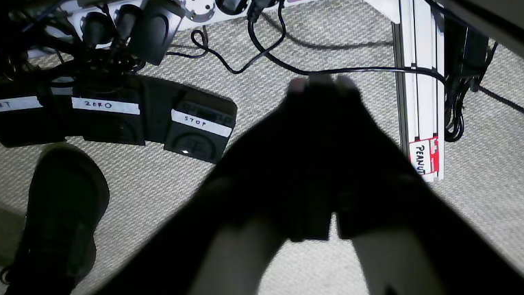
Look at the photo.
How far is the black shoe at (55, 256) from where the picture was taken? 54.7 centimetres
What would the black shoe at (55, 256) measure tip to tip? 19.2 centimetres
